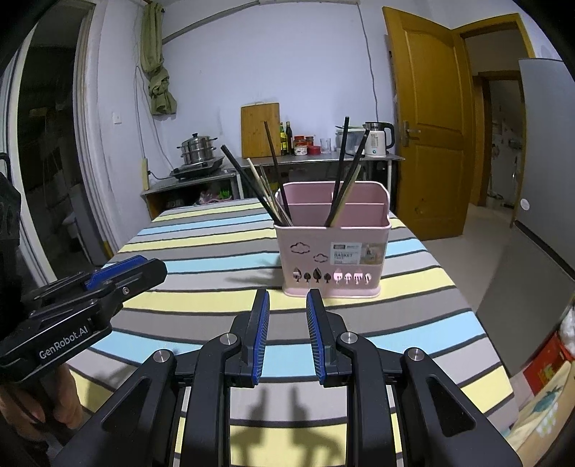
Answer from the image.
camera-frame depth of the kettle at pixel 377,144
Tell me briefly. Estimated at 1.195 metres.
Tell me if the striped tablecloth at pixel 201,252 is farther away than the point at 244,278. Yes.
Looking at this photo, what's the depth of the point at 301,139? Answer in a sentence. It's 1.559 metres away.
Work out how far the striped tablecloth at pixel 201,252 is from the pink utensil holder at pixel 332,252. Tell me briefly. About 0.301 metres apart.
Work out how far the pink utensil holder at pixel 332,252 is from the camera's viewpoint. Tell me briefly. About 0.266 metres.
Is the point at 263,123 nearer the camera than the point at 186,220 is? No.
